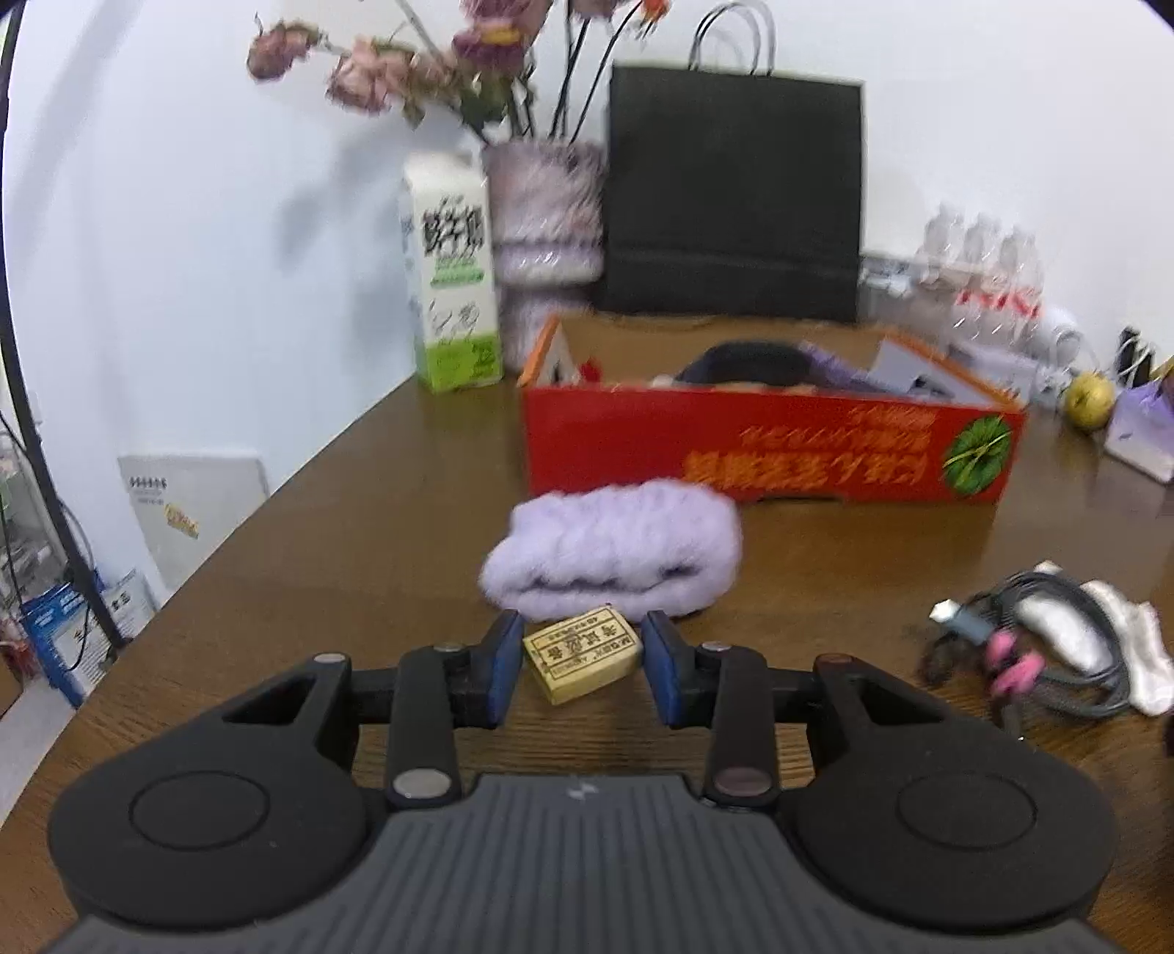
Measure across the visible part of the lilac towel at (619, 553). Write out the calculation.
Actual size ≈ 10.3 cm
Edges: (483, 569), (740, 539)
Size in the image = √((740 - 483)² + (569 - 539)²) = 259 px
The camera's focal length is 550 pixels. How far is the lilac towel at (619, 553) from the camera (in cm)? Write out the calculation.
Distance = focal length · actual size / size in the image = 550 · 10.3 / 259 = 21.9 cm
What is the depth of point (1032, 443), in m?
0.403
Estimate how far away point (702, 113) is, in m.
0.420
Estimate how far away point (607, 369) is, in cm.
49.8
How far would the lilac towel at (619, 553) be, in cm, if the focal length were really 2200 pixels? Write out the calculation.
Distance = focal length · actual size / size in the image = 2200 · 10.3 / 259 = 87.5 cm
